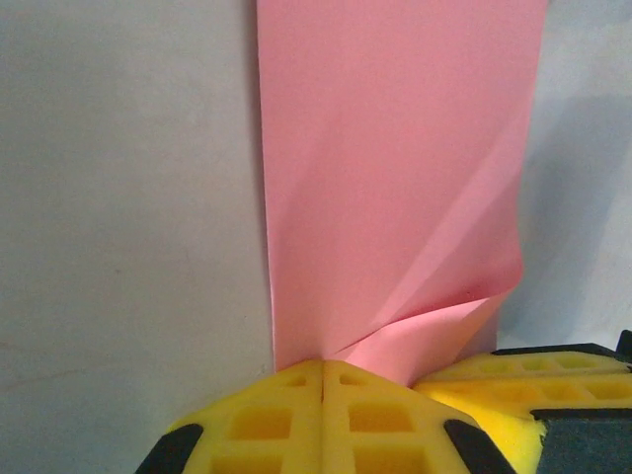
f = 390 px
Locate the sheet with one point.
<395, 178>
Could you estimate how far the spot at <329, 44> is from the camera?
roughly 71mm
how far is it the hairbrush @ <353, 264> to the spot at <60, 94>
not visible
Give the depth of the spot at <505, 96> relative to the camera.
roughly 110mm
